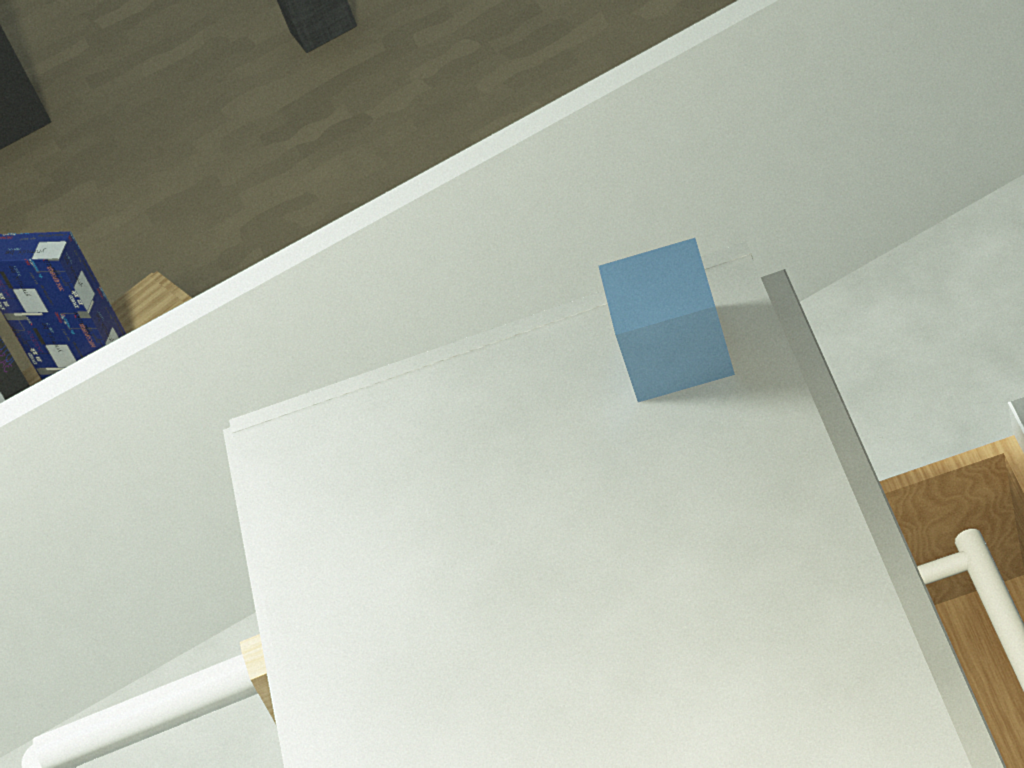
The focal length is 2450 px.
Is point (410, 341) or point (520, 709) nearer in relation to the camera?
point (520, 709)

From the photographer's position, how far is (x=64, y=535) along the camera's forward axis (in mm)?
1688

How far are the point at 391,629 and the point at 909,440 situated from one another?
90.1 cm

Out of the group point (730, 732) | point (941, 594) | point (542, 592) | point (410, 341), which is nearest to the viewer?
point (730, 732)

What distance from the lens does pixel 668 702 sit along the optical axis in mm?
876

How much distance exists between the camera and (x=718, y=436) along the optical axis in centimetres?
95.4

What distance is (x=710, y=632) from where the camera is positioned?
2.927 feet

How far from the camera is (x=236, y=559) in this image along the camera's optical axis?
1.777 meters

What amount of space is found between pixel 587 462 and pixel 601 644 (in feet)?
0.293

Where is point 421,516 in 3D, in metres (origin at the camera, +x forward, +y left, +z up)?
(0.966, 0.036, -0.052)

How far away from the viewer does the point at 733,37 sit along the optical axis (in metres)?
1.694

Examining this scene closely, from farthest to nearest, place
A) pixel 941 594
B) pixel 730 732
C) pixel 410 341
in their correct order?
pixel 410 341
pixel 941 594
pixel 730 732

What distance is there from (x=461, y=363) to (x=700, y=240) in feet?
2.634

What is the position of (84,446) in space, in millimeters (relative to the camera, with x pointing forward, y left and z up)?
(1649, 288, -42)

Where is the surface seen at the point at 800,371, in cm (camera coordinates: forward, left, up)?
(96.6, -11.4, 0.5)

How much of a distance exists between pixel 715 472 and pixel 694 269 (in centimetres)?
8.2

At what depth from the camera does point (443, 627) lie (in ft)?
3.037

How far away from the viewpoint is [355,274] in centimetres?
166.7

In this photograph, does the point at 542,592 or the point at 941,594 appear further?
the point at 941,594

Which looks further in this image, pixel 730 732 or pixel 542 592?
pixel 542 592

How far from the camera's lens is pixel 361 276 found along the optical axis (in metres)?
1.670

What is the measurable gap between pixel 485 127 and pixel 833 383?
2.602 m

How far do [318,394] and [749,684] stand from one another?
24.8 cm
